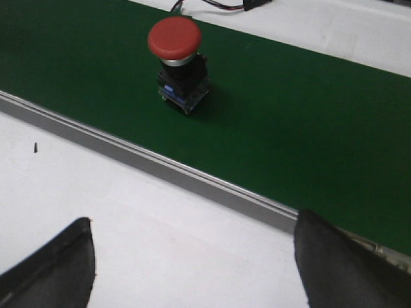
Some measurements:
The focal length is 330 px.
Shift the hand to face the red button seen at (178,64): how much over and up or down?
left 1.3 centimetres / up 4.3 centimetres
How deep is the red button seen at (178,64) relative to the fingertips, in the gripper's pointing direction?
14.4 centimetres
